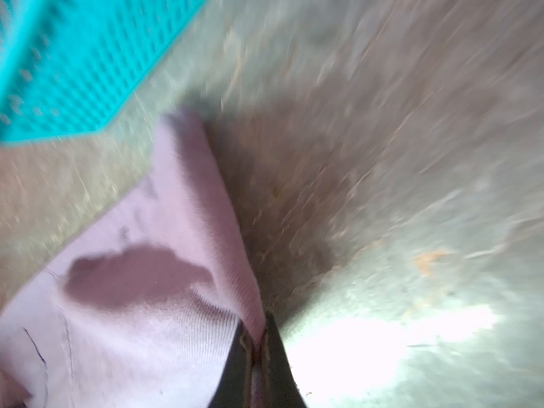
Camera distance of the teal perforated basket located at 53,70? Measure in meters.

approx. 0.140 m

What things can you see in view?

I can see a light purple cloth, part of a teal perforated basket, my dark gripper tips and a grey mottled surface.

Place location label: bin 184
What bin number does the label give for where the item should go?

The label says it should go to bin 184.

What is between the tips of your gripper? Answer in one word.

Cloth

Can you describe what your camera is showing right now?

I see a pale pinkish-purple cloth, with its fabric pinched up between the dark tips of my gripper. It is over a mottled grey surface with a bright patch of light on it. Part of a bright teal item with small holes shows in the upper left corner.

